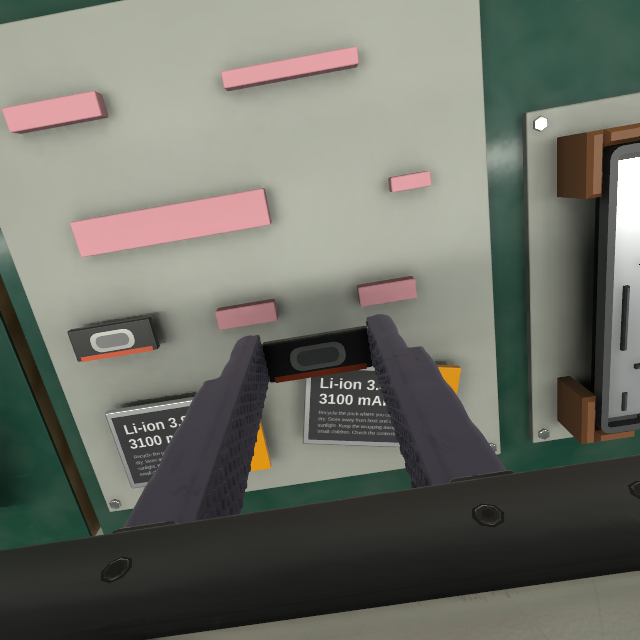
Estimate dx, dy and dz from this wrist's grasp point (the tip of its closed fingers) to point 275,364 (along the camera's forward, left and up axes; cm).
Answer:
(-0.1, 2.0, -0.7)

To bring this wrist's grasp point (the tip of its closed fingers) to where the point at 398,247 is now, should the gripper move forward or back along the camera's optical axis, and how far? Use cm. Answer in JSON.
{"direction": "forward", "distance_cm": 5.1}

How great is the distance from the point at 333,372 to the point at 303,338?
22 millimetres

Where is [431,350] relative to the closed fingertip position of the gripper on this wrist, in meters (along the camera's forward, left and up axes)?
(0.071, -0.072, -0.006)

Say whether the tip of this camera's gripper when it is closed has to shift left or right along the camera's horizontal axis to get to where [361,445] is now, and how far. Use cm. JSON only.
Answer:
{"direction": "right", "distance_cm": 2.8}

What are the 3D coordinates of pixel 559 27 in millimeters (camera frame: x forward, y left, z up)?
(230, -126, 154)

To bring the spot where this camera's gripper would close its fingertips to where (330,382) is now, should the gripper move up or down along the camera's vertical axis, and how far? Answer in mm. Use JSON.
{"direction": "down", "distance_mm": 25}

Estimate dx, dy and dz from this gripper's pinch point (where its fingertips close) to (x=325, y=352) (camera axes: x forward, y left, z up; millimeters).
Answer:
(-3, -4, -2)

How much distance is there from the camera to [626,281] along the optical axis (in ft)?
0.783

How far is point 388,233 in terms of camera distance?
25.6 centimetres

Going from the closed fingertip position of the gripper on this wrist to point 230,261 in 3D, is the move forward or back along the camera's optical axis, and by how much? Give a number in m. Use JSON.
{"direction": "forward", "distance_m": 0.052}

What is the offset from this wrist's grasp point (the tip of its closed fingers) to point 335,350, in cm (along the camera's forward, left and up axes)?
(-0.3, -0.9, -0.1)

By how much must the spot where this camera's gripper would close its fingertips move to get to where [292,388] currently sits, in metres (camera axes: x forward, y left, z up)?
(0.078, 0.016, -0.031)

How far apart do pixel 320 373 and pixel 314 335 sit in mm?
19

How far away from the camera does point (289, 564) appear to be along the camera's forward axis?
64mm

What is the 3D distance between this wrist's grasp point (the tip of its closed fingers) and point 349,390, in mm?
73

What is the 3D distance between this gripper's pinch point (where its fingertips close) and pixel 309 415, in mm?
83

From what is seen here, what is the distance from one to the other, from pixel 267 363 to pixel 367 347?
4.8 centimetres

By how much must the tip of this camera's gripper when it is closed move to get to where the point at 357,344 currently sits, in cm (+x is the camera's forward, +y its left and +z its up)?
(-0.3, -1.9, 0.2)

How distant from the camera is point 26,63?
0.745 feet
